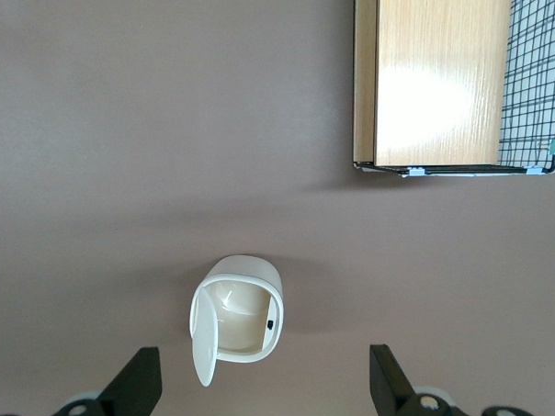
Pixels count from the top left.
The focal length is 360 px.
- How far left/right must the TCP travel to sit in line with the lid located at (x=206, y=335)? Give it in cm. Positive means right.
= -11.0
- Suppose you drive the end effector forward by 20 cm. Would you still come up short of the lid located at (x=206, y=335)? (Y/N)
= Y
